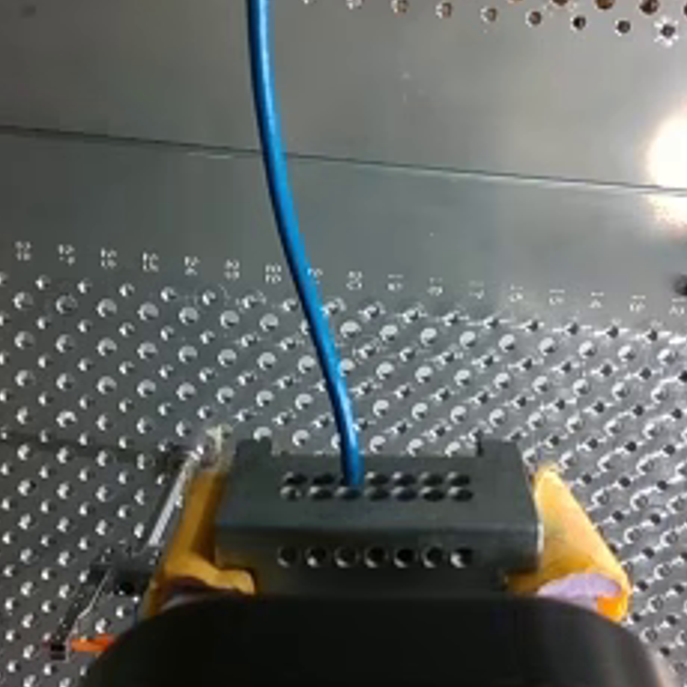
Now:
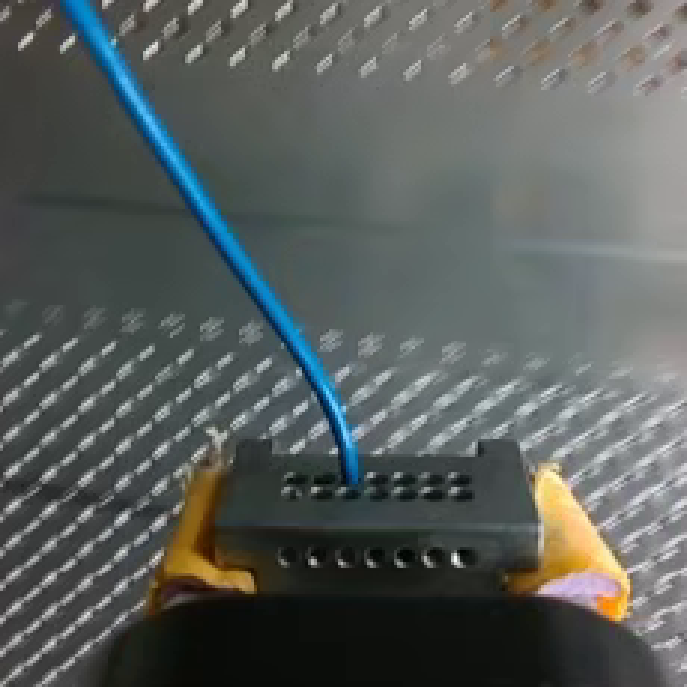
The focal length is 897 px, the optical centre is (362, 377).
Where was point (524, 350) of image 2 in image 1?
[425, 276]
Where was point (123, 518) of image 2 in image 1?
[23, 452]
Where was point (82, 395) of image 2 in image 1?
out of view
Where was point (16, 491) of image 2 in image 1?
out of view
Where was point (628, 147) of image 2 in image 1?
[521, 75]
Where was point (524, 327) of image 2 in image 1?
[423, 253]
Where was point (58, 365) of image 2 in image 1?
out of view
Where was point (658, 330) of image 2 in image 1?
[550, 255]
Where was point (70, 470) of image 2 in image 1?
out of view
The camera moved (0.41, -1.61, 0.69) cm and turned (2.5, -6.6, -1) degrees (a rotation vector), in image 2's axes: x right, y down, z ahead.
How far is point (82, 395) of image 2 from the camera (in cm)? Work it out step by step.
Match in image 1: out of view, so can't triangulate
Depth ≈ 45.9 cm
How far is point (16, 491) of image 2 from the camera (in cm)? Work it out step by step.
Match in image 1: out of view, so can't triangulate
Depth ≈ 47.9 cm
